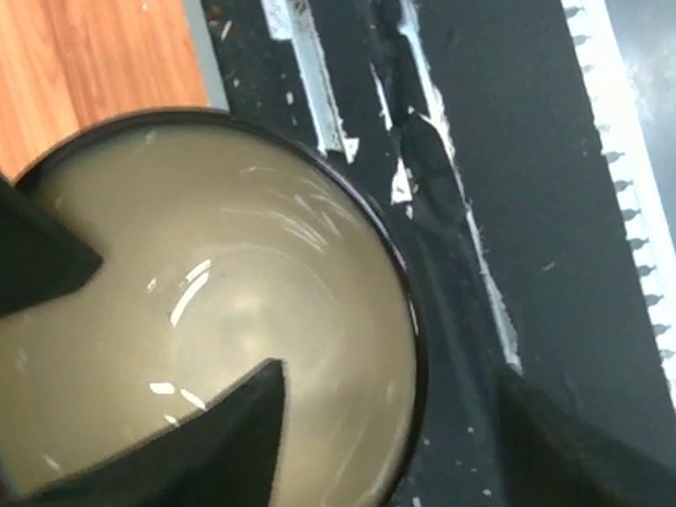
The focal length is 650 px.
Depth reading at the spot at pixel column 138, row 135?
16.8 centimeters
Which would the camera see as farther away: the spot at pixel column 581, row 414 or the spot at pixel column 201, row 494?
the spot at pixel column 581, row 414
What's the distance from my viewpoint to the spot at pixel column 6, row 153?
33.4 centimeters
Estimate how far the spot at pixel column 444, row 498 lies from the spot at pixel column 388, row 467 in the physical scene.
12.0 centimeters
Depth-wise, which is further back, the spot at pixel column 388, row 467 or the spot at pixel column 465, row 82?
the spot at pixel column 465, row 82
What's the distance from my viewpoint to the spot at pixel column 444, row 498?
25.6 centimeters
Give an estimate of the distance between the spot at pixel column 465, row 82 and the spot at pixel column 201, row 494.
19.8 centimeters
What's the distance between the spot at pixel column 581, row 414 and the spot at pixel column 6, row 153?
29.2 centimeters
